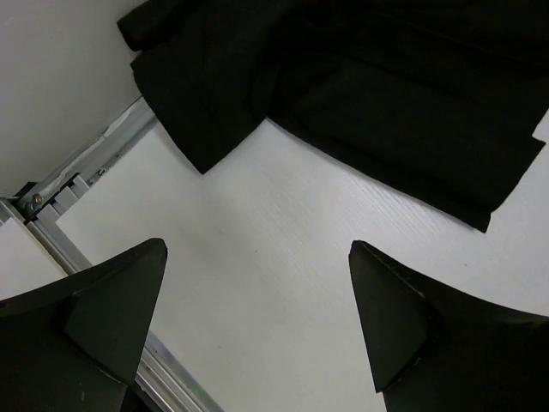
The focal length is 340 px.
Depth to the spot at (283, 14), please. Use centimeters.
26.2 centimetres
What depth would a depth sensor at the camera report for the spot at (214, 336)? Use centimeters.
35.3 centimetres
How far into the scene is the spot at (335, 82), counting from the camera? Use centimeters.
31.1 centimetres
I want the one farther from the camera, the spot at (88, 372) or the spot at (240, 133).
the spot at (240, 133)
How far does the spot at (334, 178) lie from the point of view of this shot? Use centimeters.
32.9 centimetres
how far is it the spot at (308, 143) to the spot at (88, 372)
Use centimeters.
27.5 centimetres
